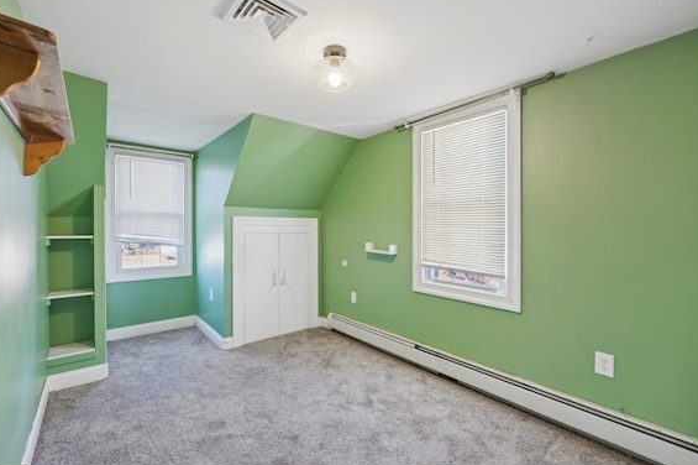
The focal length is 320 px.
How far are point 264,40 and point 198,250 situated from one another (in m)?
3.15

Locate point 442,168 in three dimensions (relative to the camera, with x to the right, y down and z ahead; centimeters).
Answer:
(86, -59, 297)

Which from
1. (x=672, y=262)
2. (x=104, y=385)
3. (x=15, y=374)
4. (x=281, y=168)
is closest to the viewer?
(x=15, y=374)

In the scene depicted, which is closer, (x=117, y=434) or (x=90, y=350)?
(x=117, y=434)

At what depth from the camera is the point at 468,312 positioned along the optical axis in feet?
9.16

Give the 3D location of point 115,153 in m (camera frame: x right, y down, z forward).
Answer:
(-2.81, -0.94, 3.71)

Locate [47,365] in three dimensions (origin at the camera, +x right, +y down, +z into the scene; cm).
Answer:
(-248, 109, 253)

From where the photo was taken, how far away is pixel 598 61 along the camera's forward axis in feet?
6.83

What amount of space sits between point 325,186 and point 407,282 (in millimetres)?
1668

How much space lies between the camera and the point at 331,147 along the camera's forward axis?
371cm

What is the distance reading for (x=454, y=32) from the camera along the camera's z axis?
69.3 inches

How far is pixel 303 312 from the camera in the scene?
4.25m

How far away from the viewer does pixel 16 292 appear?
1.53 metres

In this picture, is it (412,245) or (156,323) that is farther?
(156,323)

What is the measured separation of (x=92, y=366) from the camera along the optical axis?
8.99 ft

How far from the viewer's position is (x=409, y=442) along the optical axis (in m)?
2.06

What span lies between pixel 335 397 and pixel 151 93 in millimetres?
2829

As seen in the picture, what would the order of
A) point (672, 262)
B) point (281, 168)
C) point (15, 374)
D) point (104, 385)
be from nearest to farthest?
1. point (15, 374)
2. point (672, 262)
3. point (104, 385)
4. point (281, 168)

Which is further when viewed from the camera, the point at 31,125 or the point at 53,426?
the point at 53,426

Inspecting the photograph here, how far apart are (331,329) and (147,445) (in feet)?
8.15

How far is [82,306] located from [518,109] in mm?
4203

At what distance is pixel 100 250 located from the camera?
9.13 feet

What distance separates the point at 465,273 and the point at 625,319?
43.0 inches
